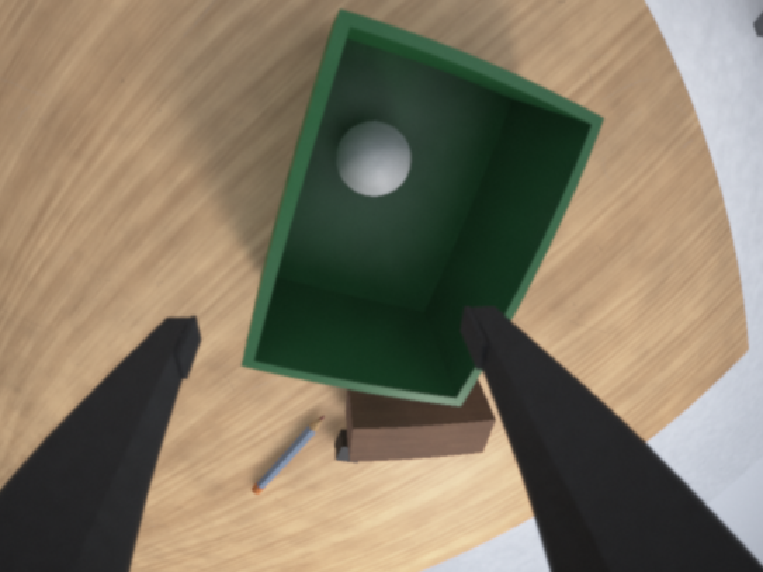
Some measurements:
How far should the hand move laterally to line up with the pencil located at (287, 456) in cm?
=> That's 3.6cm left.
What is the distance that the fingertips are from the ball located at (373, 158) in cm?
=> 10.9cm in a straight line.
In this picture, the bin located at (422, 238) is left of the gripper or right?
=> My answer: right.
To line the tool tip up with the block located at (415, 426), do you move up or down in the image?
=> Move the hand down.
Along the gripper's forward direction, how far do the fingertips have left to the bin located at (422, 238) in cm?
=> About 14.4cm along the axis.
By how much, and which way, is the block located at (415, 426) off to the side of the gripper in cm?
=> From here, 5.8cm right.
